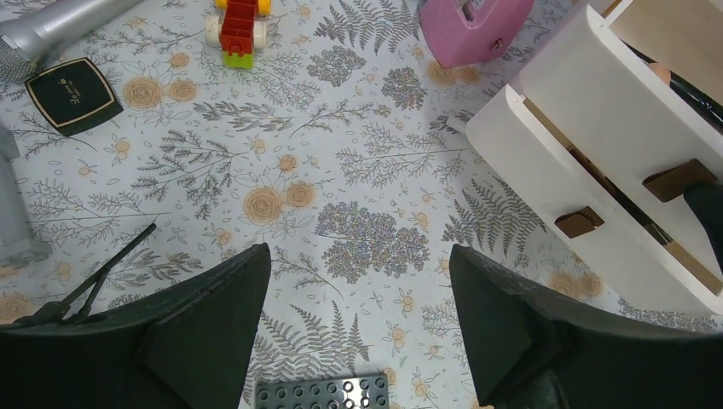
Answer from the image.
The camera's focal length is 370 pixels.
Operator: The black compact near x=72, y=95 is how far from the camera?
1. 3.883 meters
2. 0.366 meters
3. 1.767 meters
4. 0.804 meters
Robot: 2
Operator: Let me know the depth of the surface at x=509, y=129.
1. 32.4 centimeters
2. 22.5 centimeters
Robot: 1
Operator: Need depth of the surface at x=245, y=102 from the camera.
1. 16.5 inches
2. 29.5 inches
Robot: 1
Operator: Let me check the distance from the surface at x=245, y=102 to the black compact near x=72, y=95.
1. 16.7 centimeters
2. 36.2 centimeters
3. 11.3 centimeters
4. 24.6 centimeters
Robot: 1
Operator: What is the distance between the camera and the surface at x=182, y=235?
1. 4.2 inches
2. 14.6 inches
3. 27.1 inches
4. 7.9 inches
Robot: 2
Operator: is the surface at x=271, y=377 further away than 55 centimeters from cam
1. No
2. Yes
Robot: 1
